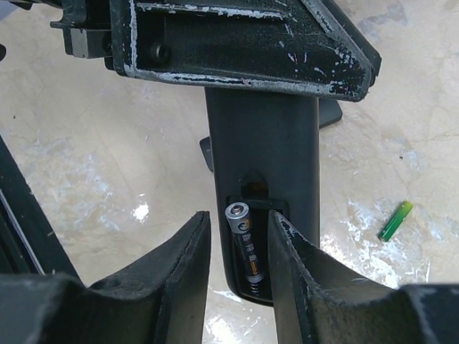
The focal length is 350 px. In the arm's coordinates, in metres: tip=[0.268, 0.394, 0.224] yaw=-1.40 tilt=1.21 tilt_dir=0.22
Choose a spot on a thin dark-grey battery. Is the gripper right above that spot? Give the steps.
Thin dark-grey battery: pixel (243, 246)
Where the gripper would land: (238, 218)
Gap right in the picture ≈ 0.002 m
Gap up in the picture ≈ -0.012 m
Picture right, in the arm's axes = (cos(yaw), sin(yaw)) = (cos(-1.40), sin(-1.40)) = (0.170, -0.985)
Picture up, in the arm's axes = (-sin(yaw), cos(yaw)) = (0.985, 0.170)
Move = gap right · picture right + gap up · picture up = 0.002 · (0.170, -0.985) + (-0.012) · (0.985, 0.170) = (-0.011, -0.004) m
Target = tip + move = (0.268, 0.394) + (-0.011, -0.004) = (0.257, 0.390) m
Distance to move = √((-0.011)² + (-0.004)²) = 0.012 m
Lined up (within 0.02 m)? 0.012 < 0.02, so yes
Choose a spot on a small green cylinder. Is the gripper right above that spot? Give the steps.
Small green cylinder: pixel (395, 221)
Where the gripper would land: (238, 218)
Gap right in the picture ≈ 0.118 m
Gap up in the picture ≈ 0.033 m
Picture right, in the arm's axes = (cos(yaw), sin(yaw)) = (cos(-1.40), sin(-1.40)) = (0.170, -0.985)
Picture up, in the arm's axes = (-sin(yaw), cos(yaw)) = (0.985, 0.170)
Move = gap right · picture right + gap up · picture up = 0.118 · (0.170, -0.985) + 0.033 · (0.985, 0.170) = (0.053, -0.111) m
Target = tip + move = (0.268, 0.394) + (0.053, -0.111) = (0.321, 0.283) m
Distance to move = √(0.053² + (-0.111)²) = 0.123 m
Lined up (within 0.02 m)? 0.123 ≥ 0.02, so no
